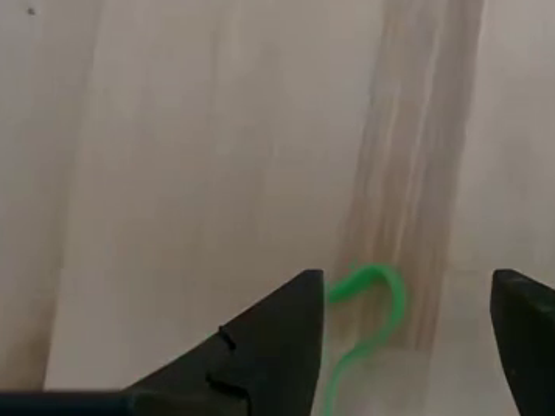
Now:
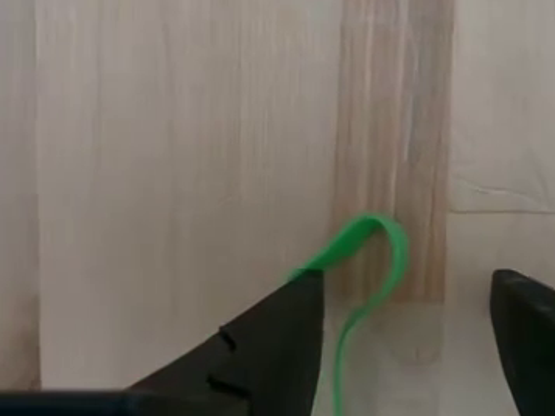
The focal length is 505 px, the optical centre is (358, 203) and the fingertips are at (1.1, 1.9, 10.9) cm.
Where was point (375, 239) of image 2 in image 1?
[376, 288]
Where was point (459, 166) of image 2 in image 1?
[460, 232]
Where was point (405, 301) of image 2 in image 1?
[397, 348]
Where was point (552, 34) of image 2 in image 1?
[553, 126]
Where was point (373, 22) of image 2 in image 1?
[399, 95]
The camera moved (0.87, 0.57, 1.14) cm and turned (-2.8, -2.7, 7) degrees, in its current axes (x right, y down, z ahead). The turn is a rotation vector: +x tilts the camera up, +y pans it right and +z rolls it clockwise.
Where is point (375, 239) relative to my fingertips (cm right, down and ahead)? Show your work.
Same point in image 1: (376, 288)
Lens distortion: small
Corrected for the turn = (376, 288) rotated by (2.8, 2.7, -7) degrees = (408, 259)
Disparity in x = 408 - 375 = 33 px
Pixels from centre = 408 - 358 = 50 px
Depth = (focal length * move right - pixels from centre * move ahead) / disparity = (505 * 0.87 - 50 * 1.14) / 33 = (439.35 - 57) / 33 = 382.35 / 33 = 11.6 cm
Right of the camera = (x - centre x) * depth / focal length = (375 - 358) * 11.6 / 505 = 0.4 cm
Down from the camera = (y - centre y) * depth / focal length = (239 - 203) * 11.6 / 505 = 0.8 cm
From the fingertips = (right, down, depth) - fingertips = (0.4, 0.8, 11.6) - (1.1, 1.9, 10.9) = (-0.7, -1.1, 0.7) cm
If I closed now, would that point be between the fingertips? maybe
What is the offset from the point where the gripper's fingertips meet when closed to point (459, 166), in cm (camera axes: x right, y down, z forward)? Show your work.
Same point in image 1: (460, 232)
Lens distortion: small
Corrected for the turn = (460, 232) rotated by (2.8, 2.7, -7) degrees = (486, 193)
Disparity in x = 486 - 459 = 27 px
Pixels from centre = 486 - 358 = 128 px
Depth = (focal length * move right - pixels from centre * move ahead) / disparity = (505 * 0.87 - 128 * 1.14) / 27 = (439.35 - 145.92) / 27 = 293.43 / 27 = 10.9 cm
Right of the camera = (x - centre x) * depth / focal length = (459 - 358) * 10.9 / 505 = 2.2 cm
Down from the camera = (y - centre y) * depth / focal length = (166 - 203) * 10.9 / 505 = -0.8 cm
From the fingertips = (right, down, depth) - fingertips = (2.2, -0.8, 10.9) - (1.1, 1.9, 10.9) = (1.1, -2.7, 0.0) cm
If I closed now, would that point be between the fingertips? no
